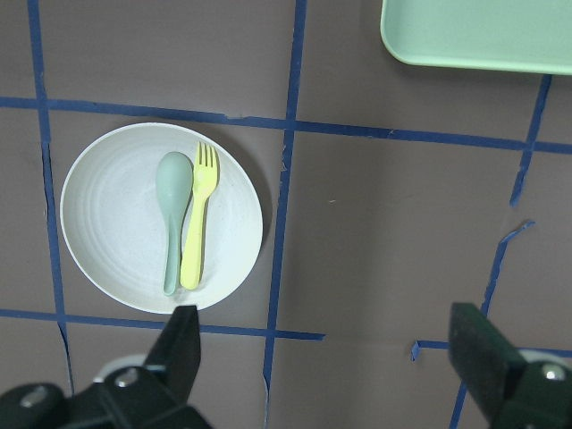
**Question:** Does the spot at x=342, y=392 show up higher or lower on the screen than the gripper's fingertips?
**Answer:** The spot at x=342, y=392 is lower in the shot.

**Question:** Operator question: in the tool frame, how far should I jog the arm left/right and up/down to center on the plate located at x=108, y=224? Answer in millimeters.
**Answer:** Move 210 millimeters to the left and 31 millimeters down.

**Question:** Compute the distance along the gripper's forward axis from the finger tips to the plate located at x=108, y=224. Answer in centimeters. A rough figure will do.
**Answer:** Looks like 27 centimeters.

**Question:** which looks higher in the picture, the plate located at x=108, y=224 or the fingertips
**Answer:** In the picture, the plate located at x=108, y=224 appears higher than the fingertips.

